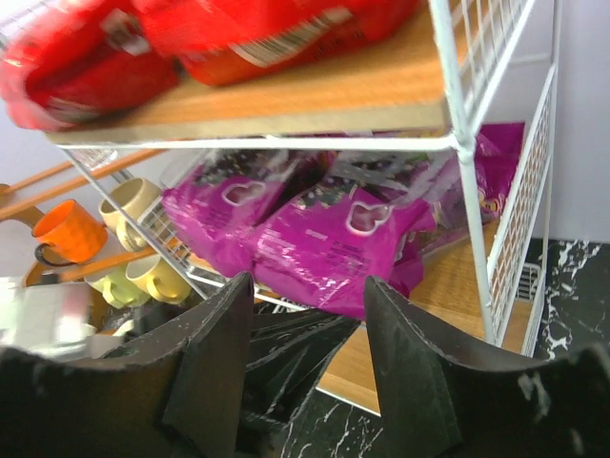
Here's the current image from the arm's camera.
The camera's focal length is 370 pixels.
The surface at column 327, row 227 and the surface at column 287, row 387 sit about 9.7 cm from each other.
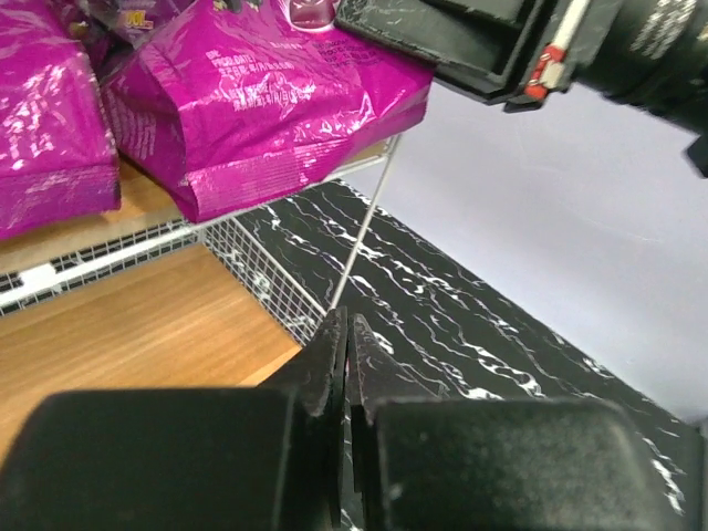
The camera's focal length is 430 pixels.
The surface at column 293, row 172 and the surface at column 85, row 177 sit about 7.0 cm from each other.
